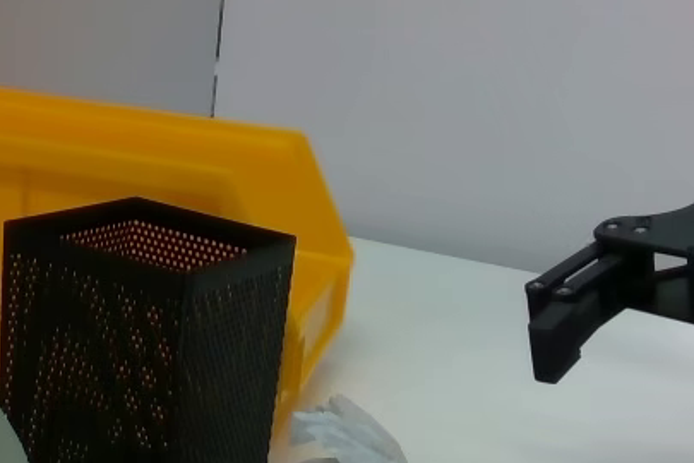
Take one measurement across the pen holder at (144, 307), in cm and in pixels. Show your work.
Real size ~ 9.5 cm
Edge pixels: (0, 377), (272, 411)
Size in pixels = sqrt((272 - 0)**2 + (411 - 377)**2) = 274 px
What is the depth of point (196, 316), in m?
0.314
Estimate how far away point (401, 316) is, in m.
0.653
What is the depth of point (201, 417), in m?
0.334
